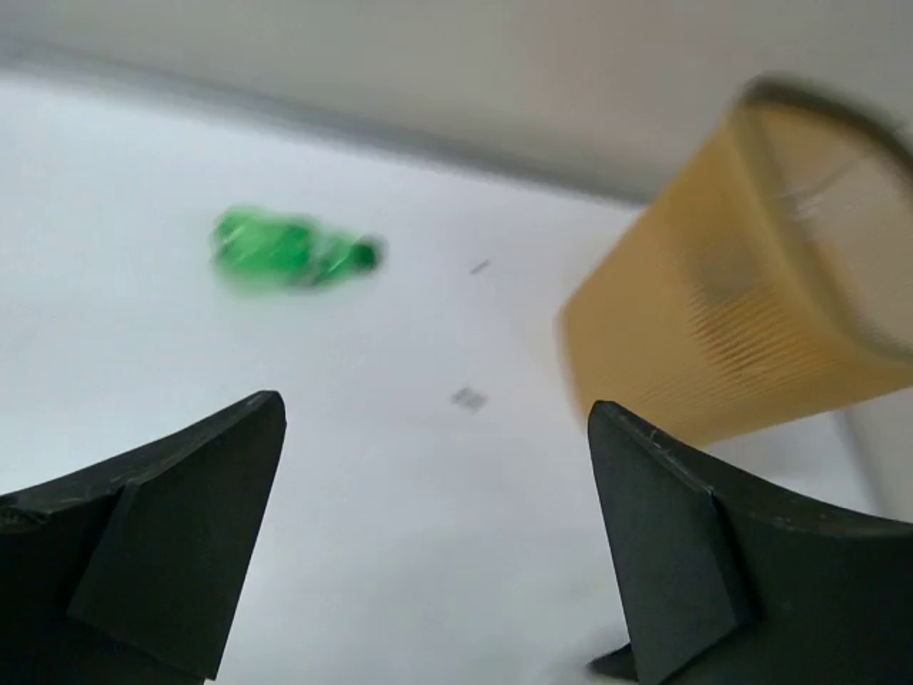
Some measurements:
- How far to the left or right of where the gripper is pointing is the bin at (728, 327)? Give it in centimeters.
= right: 20.5
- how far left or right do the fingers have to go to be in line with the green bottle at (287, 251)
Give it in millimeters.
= left: 151
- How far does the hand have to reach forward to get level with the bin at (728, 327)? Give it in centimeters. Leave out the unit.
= 19.3
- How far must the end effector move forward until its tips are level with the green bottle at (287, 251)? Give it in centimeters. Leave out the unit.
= 30.8
